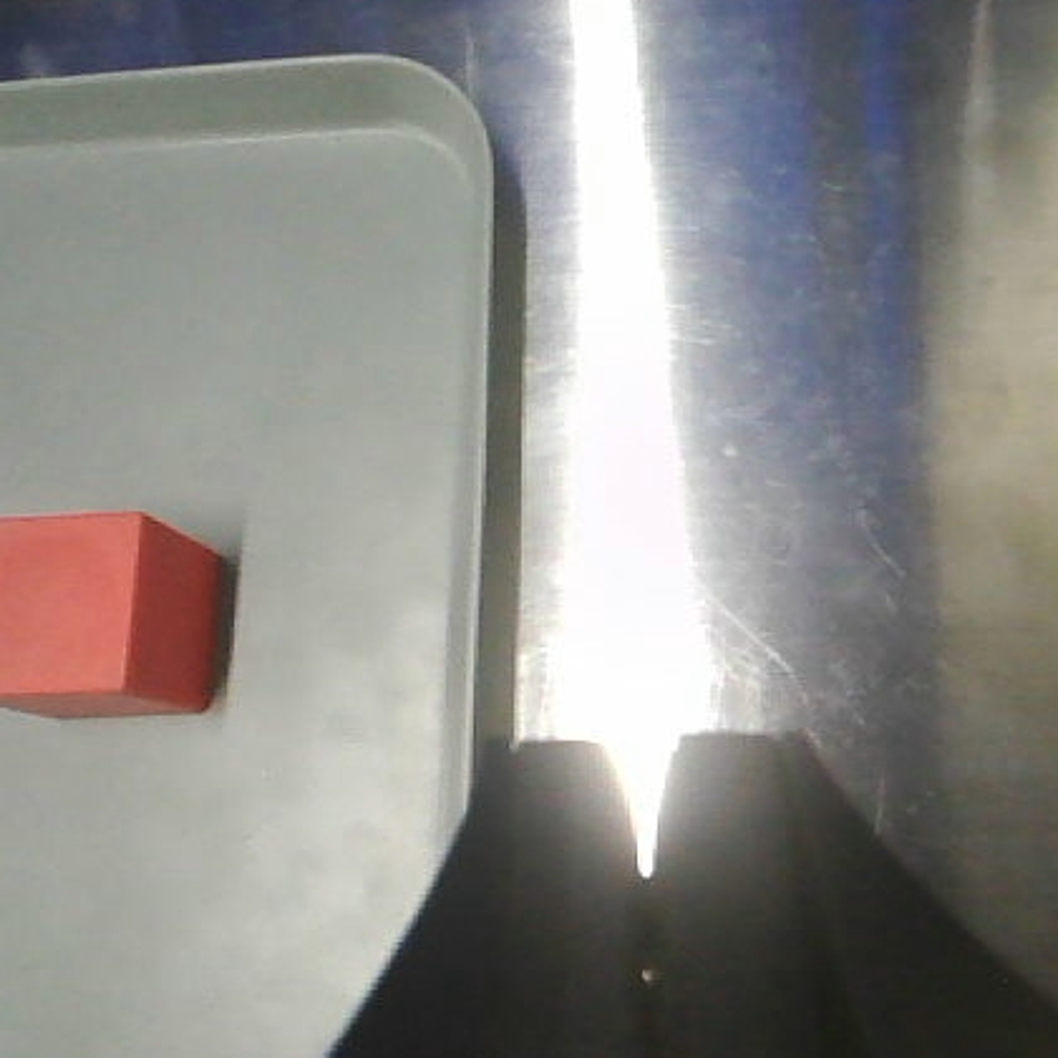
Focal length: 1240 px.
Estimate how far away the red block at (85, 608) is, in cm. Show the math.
Actual size ≈ 4.2 cm
Opposite edges: (85, 515), (85, 716)
Size in pixels = 716 − 515 = 201 px
Depth = focal length × actual size / size in pixels = 1240 × 4.2 / 201 = 25.9 cm
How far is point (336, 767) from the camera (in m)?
0.264
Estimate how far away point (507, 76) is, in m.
0.311
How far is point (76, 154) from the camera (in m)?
0.313
